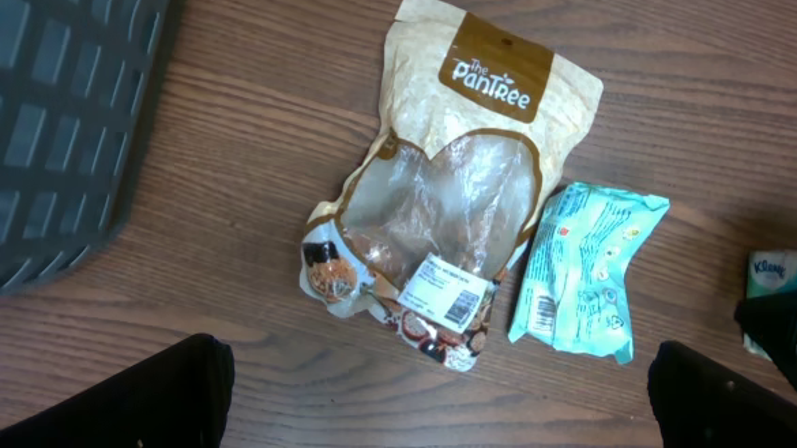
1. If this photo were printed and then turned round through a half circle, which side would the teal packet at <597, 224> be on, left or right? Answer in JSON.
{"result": "left"}
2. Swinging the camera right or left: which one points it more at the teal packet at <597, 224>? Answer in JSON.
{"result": "right"}
